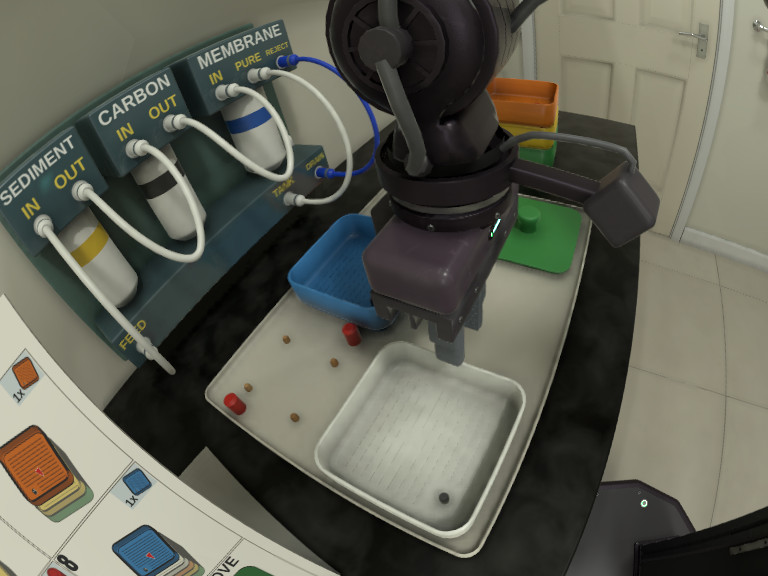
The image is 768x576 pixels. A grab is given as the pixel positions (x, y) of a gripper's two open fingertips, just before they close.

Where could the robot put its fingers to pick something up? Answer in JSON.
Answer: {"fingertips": [[226, 419], [249, 394]]}

